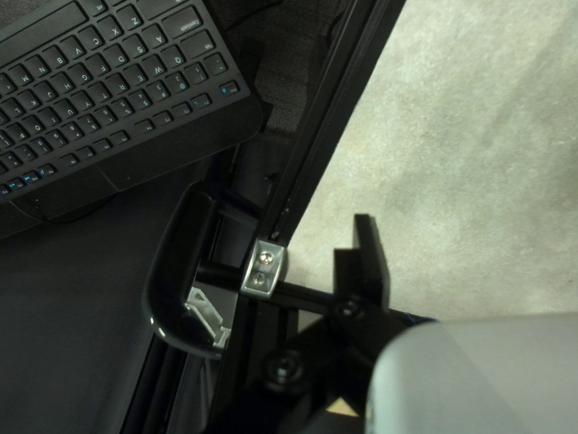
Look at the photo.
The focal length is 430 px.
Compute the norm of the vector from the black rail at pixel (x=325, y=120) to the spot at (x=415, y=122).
About 4.5 centimetres, straight-line.
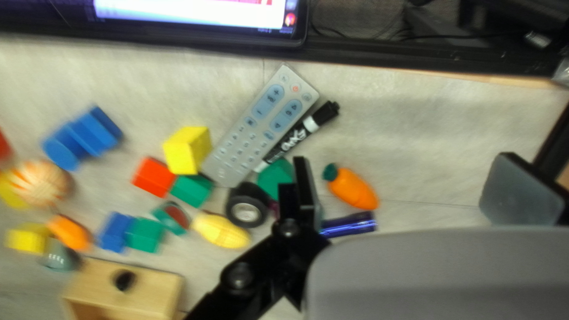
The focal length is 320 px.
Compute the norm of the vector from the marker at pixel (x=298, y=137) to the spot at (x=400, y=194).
About 15.3 centimetres, straight-line.
